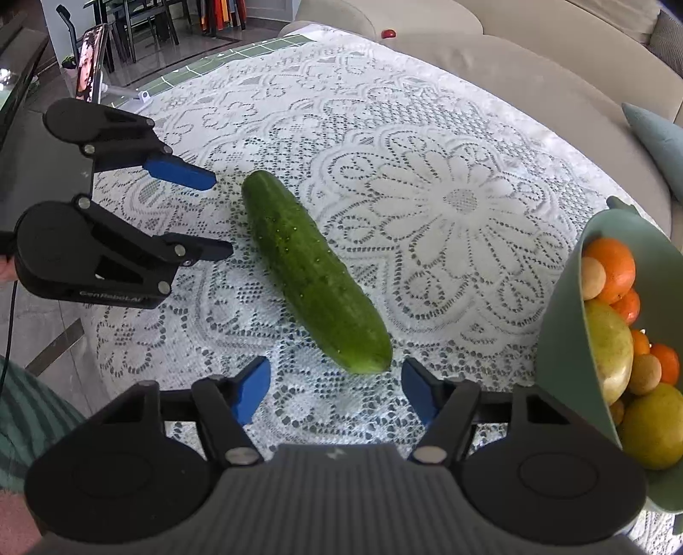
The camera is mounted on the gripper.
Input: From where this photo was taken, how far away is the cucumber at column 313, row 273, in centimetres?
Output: 16.9 centimetres
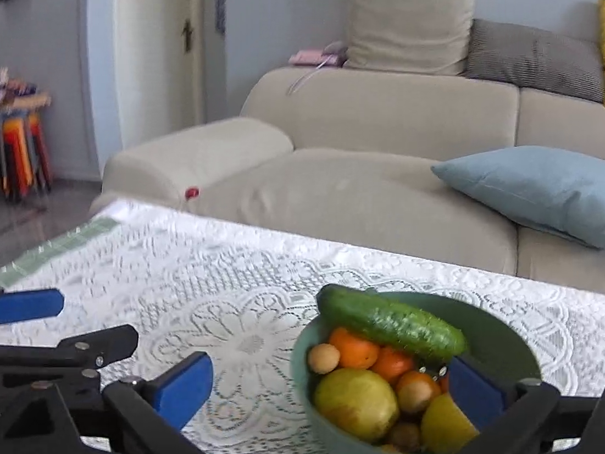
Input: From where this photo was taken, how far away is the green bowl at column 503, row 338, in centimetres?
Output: 34.1 centimetres
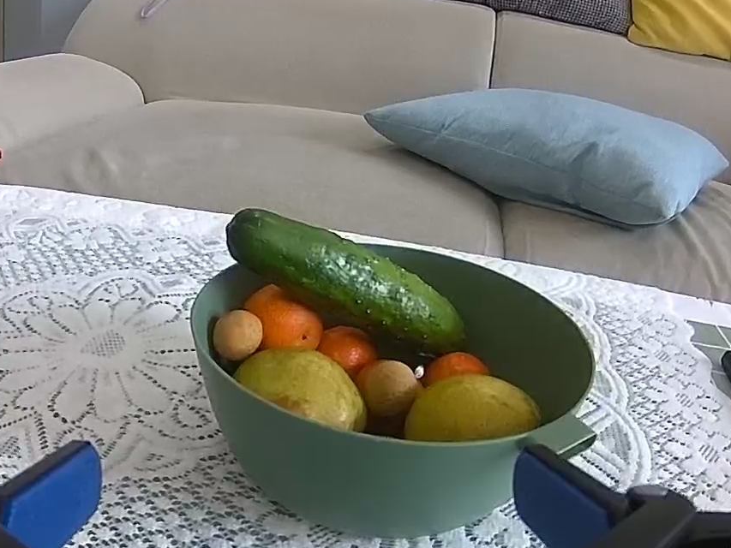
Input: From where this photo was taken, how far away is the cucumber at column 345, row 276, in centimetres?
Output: 32.9 centimetres
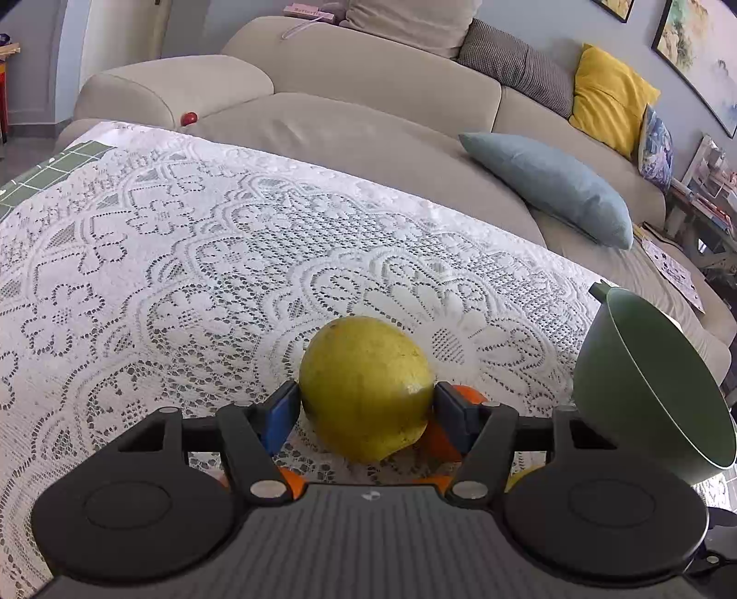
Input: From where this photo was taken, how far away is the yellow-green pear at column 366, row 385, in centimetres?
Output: 12.7 centimetres
